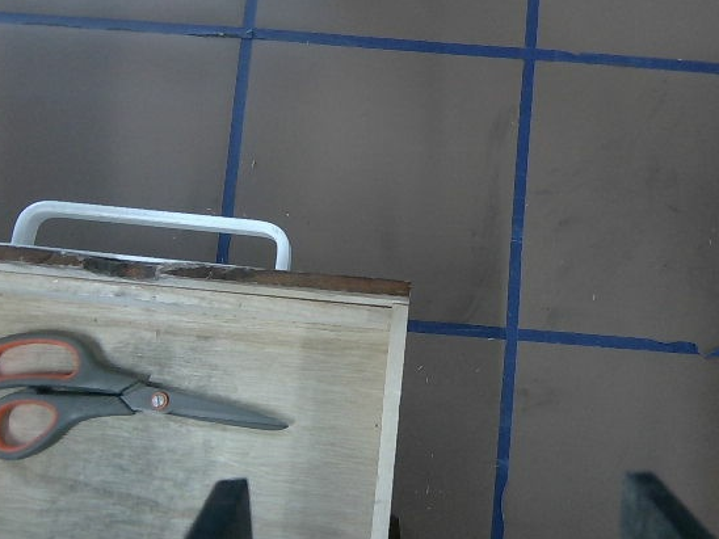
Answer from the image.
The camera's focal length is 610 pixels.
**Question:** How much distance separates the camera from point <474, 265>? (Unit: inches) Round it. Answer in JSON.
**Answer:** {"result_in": 20}

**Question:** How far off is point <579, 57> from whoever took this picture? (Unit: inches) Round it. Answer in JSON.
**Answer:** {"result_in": 20}

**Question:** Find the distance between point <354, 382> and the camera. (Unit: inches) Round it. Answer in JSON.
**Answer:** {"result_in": 15}

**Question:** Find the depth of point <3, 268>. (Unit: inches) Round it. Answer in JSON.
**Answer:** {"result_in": 14}

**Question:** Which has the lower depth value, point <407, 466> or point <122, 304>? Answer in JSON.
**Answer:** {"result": "point <122, 304>"}

